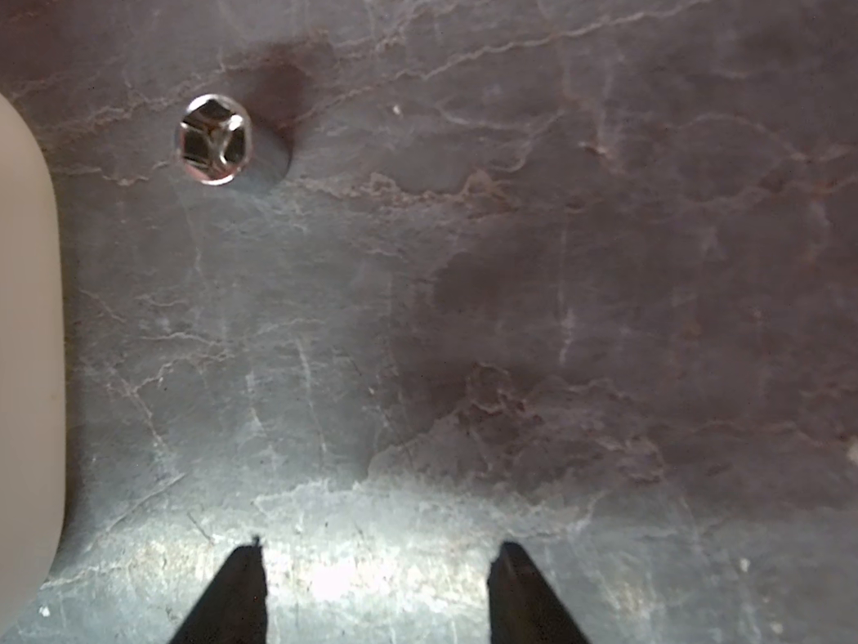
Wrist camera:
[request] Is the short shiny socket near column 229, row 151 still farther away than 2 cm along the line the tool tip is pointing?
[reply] Yes
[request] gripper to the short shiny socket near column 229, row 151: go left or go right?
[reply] Left
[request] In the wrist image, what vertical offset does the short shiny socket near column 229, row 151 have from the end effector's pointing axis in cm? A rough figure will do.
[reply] Up by 6 cm
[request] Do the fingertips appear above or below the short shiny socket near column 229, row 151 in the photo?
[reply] Below
